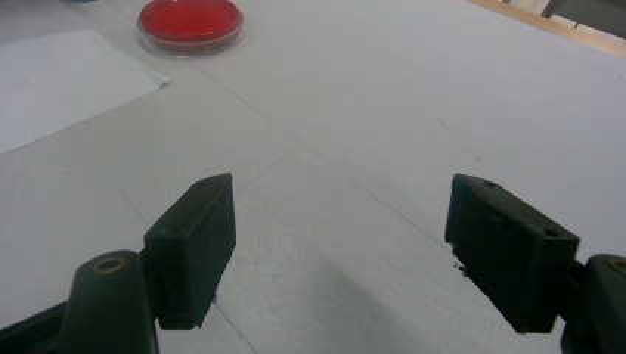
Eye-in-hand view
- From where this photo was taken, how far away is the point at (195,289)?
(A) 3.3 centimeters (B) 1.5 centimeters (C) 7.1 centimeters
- C
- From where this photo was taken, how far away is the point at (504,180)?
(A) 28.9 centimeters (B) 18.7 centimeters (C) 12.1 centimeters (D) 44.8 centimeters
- B
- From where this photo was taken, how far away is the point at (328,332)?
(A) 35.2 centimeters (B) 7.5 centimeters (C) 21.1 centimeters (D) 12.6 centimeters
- D
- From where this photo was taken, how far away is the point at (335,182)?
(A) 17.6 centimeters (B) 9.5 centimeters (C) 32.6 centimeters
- A
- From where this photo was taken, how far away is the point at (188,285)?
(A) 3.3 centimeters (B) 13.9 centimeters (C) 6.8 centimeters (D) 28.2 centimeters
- C
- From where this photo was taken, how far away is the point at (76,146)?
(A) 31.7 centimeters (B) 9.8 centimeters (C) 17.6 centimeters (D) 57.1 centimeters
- C
